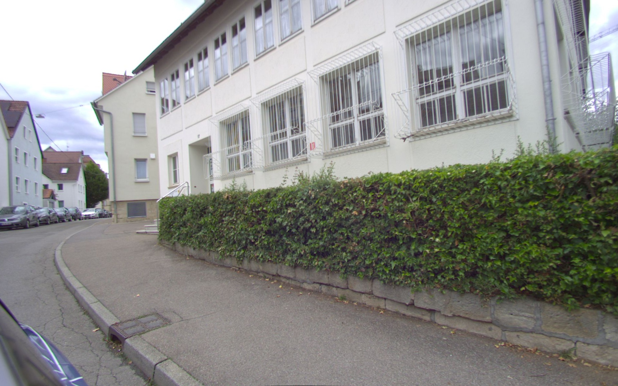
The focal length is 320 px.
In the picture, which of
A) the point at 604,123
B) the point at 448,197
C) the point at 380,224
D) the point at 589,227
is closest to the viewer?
the point at 589,227

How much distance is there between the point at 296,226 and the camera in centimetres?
448

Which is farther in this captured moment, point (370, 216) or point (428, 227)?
point (370, 216)

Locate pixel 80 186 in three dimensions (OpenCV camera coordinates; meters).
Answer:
(-35.90, -0.86, 51.52)

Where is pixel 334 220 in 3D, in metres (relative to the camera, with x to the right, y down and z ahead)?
(0.38, 0.35, 4.04)

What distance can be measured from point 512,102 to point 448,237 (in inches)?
148

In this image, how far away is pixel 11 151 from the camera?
97.2 feet

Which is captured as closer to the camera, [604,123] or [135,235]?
[604,123]

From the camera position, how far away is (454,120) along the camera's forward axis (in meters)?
6.07

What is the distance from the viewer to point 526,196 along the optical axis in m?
2.68

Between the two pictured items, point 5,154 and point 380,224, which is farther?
point 5,154

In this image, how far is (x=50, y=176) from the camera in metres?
48.9

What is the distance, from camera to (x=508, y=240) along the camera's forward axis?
273 cm

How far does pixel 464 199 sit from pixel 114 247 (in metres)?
8.86

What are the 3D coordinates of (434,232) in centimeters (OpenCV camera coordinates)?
(131, 40, 324)

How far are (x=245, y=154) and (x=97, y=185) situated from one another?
6196 cm

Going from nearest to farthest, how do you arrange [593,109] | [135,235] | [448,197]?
[448,197] → [593,109] → [135,235]

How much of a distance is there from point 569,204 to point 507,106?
360 cm

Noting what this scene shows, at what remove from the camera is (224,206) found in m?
5.83

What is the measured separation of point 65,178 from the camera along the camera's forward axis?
4927cm

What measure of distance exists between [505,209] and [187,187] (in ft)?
35.8

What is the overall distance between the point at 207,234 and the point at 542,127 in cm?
600

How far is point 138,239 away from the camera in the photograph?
412 inches
